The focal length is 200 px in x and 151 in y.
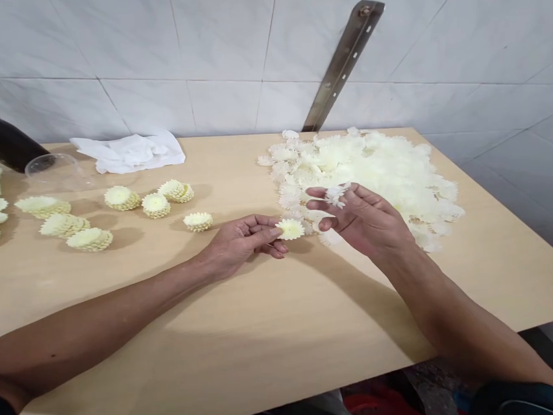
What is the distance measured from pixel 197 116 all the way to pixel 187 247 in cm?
38.3

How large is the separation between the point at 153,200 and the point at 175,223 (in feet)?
0.210

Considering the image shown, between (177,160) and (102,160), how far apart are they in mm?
146

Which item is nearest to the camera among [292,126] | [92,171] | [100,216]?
[100,216]

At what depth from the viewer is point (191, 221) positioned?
320 millimetres

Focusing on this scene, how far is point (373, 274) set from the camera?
1.185 feet

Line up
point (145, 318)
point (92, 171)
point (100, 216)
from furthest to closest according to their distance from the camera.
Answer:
1. point (92, 171)
2. point (100, 216)
3. point (145, 318)

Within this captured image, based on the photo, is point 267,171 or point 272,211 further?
point 267,171

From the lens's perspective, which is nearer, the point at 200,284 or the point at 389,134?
the point at 200,284

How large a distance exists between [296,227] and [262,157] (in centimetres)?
25.5

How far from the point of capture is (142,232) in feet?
1.064

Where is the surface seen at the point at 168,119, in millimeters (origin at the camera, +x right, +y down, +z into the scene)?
(-242, -264, 425)

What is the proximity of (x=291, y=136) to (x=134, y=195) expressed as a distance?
1.326ft

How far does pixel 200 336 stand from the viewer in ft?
0.858

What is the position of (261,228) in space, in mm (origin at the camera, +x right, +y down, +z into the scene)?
(-24, 44, 326)

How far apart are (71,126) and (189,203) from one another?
13.80 inches

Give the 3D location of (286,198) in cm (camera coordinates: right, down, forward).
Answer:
(1.8, -2.5, 40.8)

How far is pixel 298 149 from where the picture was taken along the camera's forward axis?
1.560 ft

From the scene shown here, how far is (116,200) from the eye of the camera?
30.5 cm

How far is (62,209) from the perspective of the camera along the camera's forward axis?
0.990ft

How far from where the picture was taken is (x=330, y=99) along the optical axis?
479 millimetres

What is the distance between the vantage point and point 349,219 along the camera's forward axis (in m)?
0.303

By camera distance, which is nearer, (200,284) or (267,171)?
(200,284)
